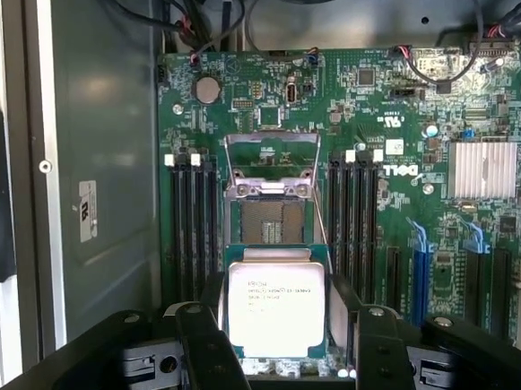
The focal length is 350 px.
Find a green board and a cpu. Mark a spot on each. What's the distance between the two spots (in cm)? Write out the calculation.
Green board: at (381, 234), depth ~ 27.6 cm
Cpu: at (275, 308), depth ~ 13.8 cm
Offset in the image plane ~ 9.5 cm
Depth offset = 27.6 - 13.8 = 13.8 cm
Straight-line distance = sqrt(offset in the image plane**2 + depth offset**2) = sqrt(9.5**2 + 13.8**2) = 16.8 cm
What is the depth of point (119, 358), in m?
0.09
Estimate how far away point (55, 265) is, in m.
0.14
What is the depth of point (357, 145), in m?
0.27
